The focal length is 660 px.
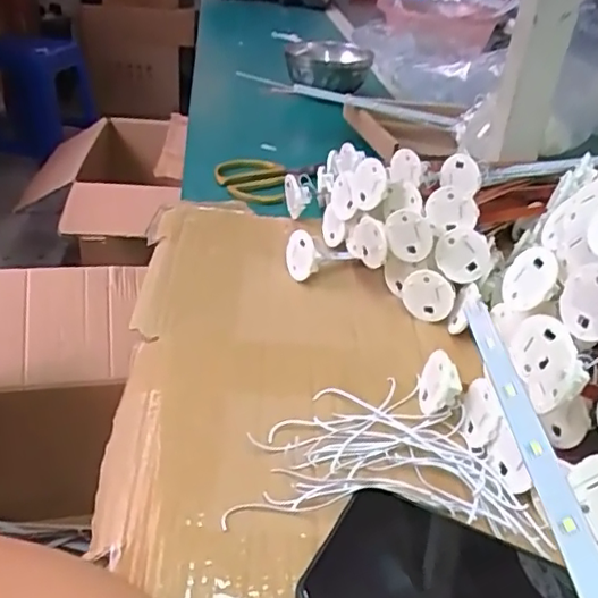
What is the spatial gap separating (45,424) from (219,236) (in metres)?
0.67

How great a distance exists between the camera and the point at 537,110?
0.62 metres

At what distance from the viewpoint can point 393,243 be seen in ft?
1.62

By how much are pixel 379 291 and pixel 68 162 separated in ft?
5.72

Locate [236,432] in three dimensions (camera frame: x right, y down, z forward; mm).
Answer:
(-36, 77, 383)

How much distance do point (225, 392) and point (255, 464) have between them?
6.2 cm

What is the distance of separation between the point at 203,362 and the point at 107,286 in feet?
2.46

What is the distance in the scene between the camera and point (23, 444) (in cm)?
108.0

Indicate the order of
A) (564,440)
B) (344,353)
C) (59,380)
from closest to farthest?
(564,440), (344,353), (59,380)

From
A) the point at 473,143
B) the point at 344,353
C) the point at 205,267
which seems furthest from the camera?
the point at 473,143

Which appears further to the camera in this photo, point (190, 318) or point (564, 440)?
point (190, 318)

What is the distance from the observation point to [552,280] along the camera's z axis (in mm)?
372

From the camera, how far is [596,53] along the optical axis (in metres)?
0.68

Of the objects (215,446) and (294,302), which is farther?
(294,302)

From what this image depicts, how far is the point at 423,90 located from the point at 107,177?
1120mm

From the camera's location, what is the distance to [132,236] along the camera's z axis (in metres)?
1.70

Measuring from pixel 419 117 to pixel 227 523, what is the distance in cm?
63.7

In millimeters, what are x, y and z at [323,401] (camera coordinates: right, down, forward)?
(15, 63, 409)

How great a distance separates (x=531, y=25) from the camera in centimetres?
58.1

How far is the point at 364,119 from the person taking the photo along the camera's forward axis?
0.80 meters

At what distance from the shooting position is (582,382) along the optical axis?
33.2 cm

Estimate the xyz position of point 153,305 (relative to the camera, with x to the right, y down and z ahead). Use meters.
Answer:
(-0.106, 0.005, 0.485)

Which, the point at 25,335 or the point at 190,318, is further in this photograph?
the point at 25,335
